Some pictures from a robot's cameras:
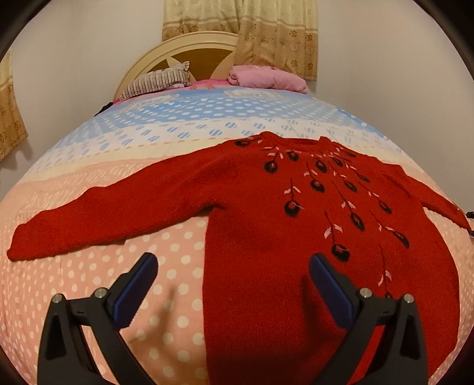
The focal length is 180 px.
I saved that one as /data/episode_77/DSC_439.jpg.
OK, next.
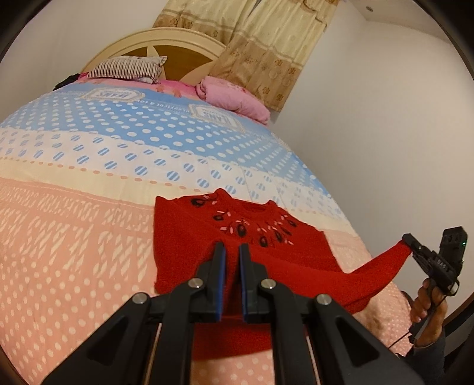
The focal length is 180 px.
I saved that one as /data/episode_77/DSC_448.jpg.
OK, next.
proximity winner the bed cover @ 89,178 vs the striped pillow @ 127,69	The bed cover.
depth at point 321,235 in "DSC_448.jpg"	45.9 centimeters.
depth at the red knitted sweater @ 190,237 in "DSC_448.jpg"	26.0 centimeters.
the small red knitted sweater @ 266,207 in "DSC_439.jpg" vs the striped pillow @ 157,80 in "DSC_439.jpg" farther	The striped pillow.
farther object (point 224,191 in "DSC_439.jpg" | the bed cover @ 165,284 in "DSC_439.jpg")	Point 224,191 in "DSC_439.jpg".
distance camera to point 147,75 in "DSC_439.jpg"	114.1 centimeters.
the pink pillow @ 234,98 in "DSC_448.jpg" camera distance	114.4 centimeters.
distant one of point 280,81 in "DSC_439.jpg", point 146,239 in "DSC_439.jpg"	Point 280,81 in "DSC_439.jpg".
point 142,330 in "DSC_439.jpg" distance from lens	10.7 centimeters.
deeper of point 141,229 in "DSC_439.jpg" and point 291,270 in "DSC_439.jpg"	Point 141,229 in "DSC_439.jpg".
